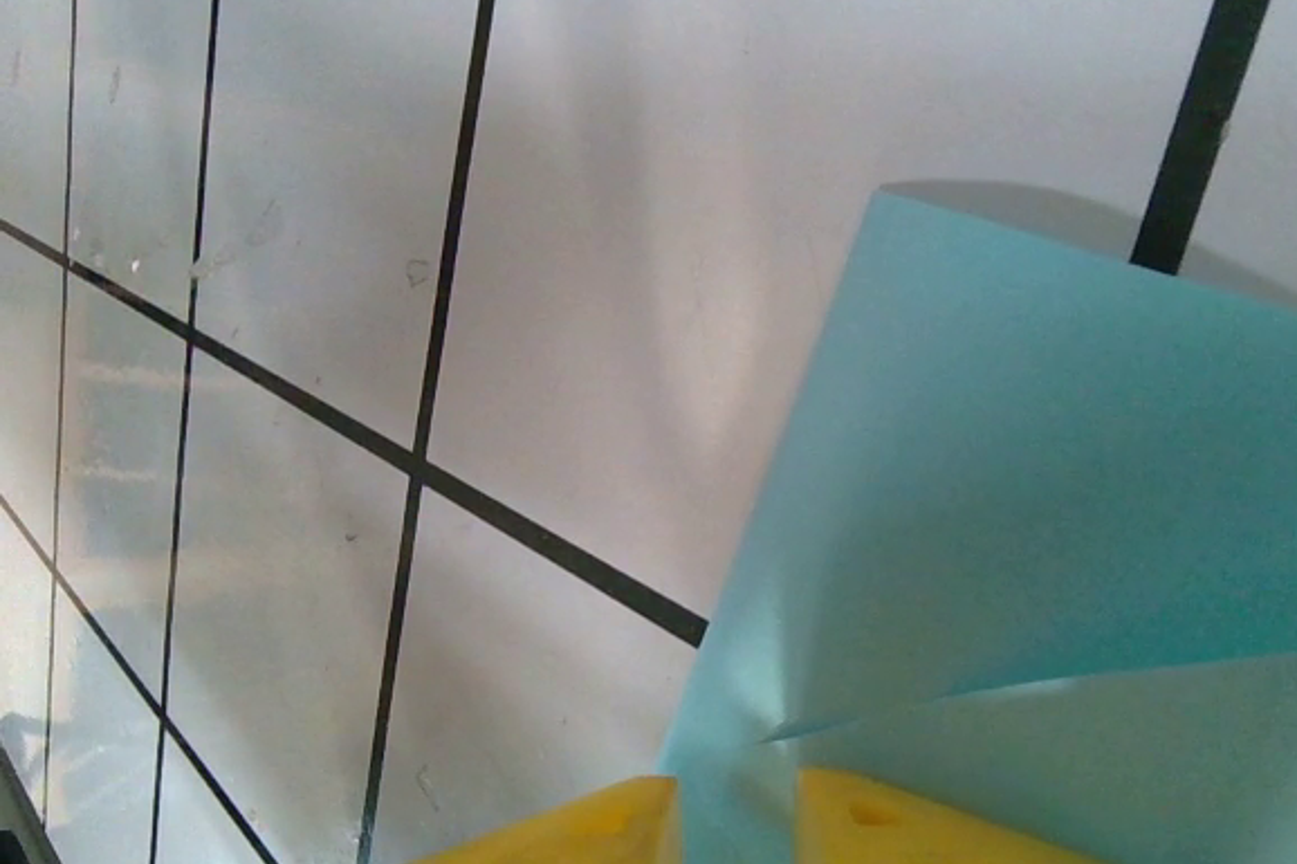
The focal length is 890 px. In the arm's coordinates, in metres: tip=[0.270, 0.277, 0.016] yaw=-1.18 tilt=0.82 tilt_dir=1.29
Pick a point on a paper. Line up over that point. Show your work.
Paper: pixel (1064, 461)
Where the gripper would land: (772, 803)
Gap right in the picture ≈ 0.034 m
Gap up in the picture ≈ 0.037 m
Picture right, in the arm's axes = (cos(yaw), sin(yaw)) = (cos(-1.18), sin(-1.18)) = (0.381, -0.925)
Picture up, in the arm's axes = (-sin(yaw), cos(yaw)) = (0.925, 0.381)
Move = gap right × picture right + gap up × picture up = 0.034 × (0.381, -0.925) + 0.037 × (0.925, 0.381) = (0.047, -0.017) m
Goal = tip + move = (0.270, 0.277) + (0.047, -0.017) = (0.317, 0.260) m
Length of the move = √(0.047² + (-0.017)²) = 0.050 m
Lined up already (within 0.02 m)? 0.050 ≥ 0.02, so no
